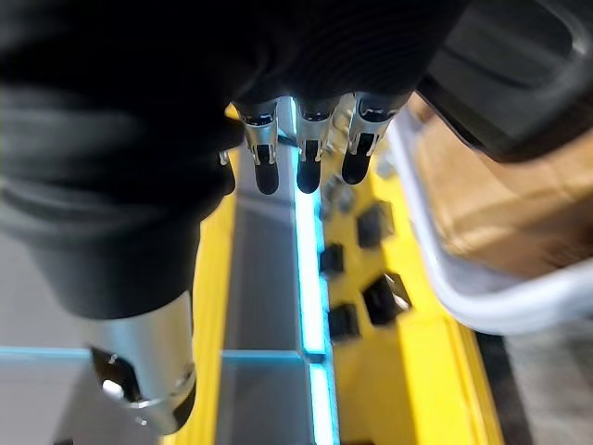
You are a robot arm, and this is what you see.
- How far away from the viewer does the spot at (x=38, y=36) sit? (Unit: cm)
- ~4.0cm
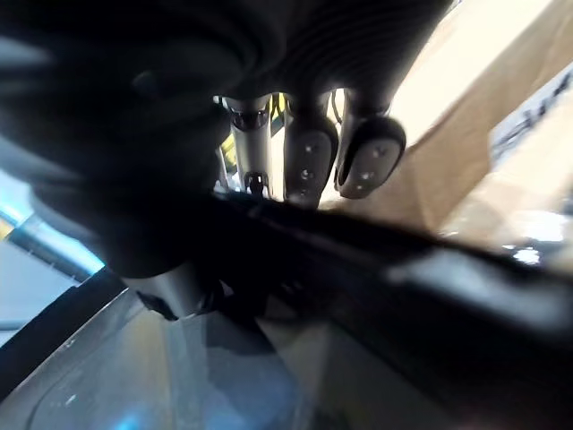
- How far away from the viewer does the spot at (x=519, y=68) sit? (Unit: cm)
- ~10.2cm
